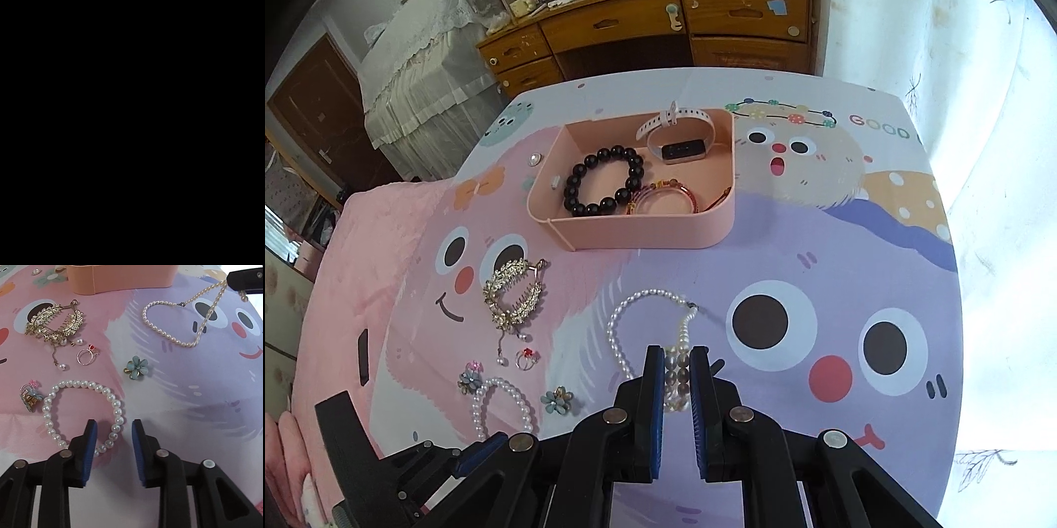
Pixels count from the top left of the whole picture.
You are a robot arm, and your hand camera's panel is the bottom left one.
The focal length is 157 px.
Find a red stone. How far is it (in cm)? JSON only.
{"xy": [86, 356], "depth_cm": 16.0}
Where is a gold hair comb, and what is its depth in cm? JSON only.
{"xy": [53, 323], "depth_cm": 17.8}
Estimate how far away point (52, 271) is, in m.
0.23
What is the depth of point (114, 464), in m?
0.12
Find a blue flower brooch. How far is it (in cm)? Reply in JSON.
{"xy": [138, 370], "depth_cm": 14.5}
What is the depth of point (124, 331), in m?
0.17
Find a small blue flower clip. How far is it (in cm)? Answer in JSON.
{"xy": [31, 397], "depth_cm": 13.7}
